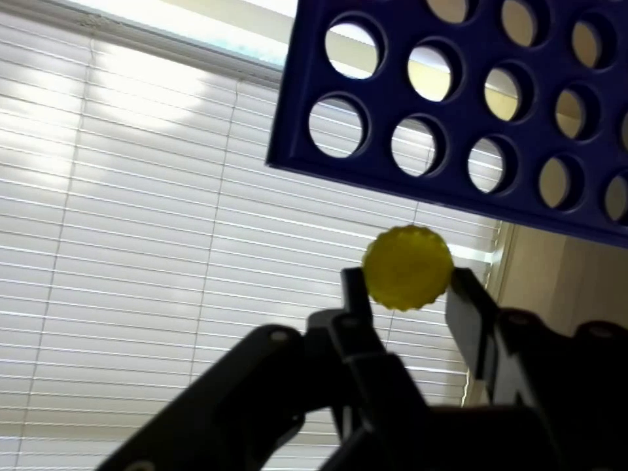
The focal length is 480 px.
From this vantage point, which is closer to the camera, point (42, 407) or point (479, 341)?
point (479, 341)

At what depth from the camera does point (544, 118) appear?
0.714 feet

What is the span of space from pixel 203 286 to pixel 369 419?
26.07 inches

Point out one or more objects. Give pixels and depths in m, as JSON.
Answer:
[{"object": "yellow disc", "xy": [407, 263], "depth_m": 0.155}, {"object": "blue upright game rack", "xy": [385, 98], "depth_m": 0.201}]

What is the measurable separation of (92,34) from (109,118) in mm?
109

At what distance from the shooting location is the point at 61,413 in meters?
0.68

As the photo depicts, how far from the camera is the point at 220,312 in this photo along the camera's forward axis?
0.73 metres

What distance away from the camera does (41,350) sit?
26.06 inches

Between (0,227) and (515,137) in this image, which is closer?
(515,137)

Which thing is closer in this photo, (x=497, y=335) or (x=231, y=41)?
(x=497, y=335)

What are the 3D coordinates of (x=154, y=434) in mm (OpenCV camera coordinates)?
(-29, 36, 88)

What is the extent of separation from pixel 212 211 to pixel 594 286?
2.419ft

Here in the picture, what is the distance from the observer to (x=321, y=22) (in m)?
0.19

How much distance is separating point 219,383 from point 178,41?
2.207 ft

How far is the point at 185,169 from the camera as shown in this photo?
70.0cm

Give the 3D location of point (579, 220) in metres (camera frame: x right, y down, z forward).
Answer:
(0.124, -0.007, 0.222)

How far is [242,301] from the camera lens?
74.1 cm

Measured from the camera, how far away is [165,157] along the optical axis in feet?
2.26
